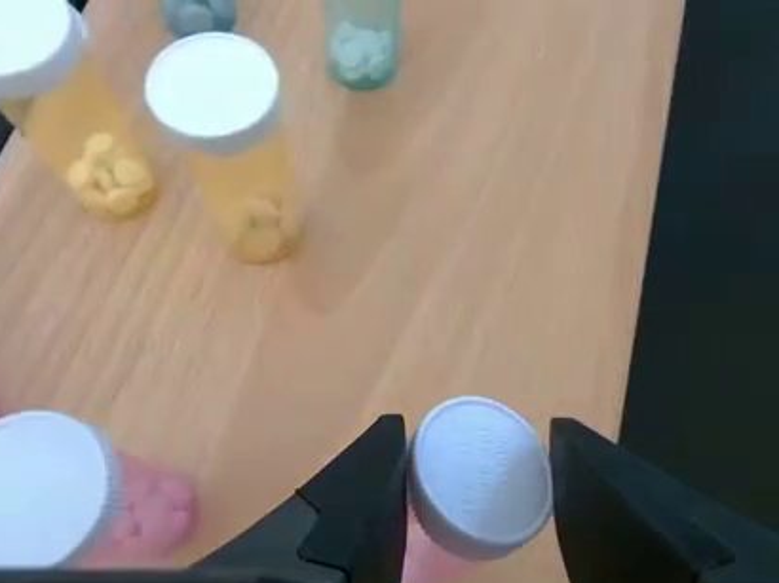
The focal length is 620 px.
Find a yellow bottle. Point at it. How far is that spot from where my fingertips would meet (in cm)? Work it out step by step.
Where the fingertips would meet: pixel (478, 455), depth: about 11.0 cm
Yellow bottle: pixel (211, 76), depth: about 12.6 cm
Forward = object depth - fingertip depth = 12.6 - 11.0 = 1.6 cm
Right of the fingertips: about -5.3 cm
Down from the fingertips: about -7.5 cm
Total distance = sqrt(forward^2 + right^2 + down^2) = sqrt(1.6^2 + (-5.3)^2 + (-7.5)^2) = 9.3 cm
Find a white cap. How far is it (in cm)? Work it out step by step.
Location: (481, 468)
Opposite edges: (481, 397), (481, 559)
Apparent size = 559 - 397 = 162 px
Physical size: about 2.6 cm
Depth = focal length * physical size / apparent size = 620 * 2.6 / 162 = 10.0 cm
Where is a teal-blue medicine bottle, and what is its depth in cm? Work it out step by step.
Location: (367, 37)
Opposite edges: (327, 45), (399, 45)
Apparent size = 399 - 327 = 72 px
Physical size: about 2.2 cm
Depth = focal length * physical size / apparent size = 620 * 2.2 / 72 = 18.9 cm
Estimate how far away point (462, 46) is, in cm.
21.2
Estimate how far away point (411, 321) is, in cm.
17.9
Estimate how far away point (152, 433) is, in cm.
16.2
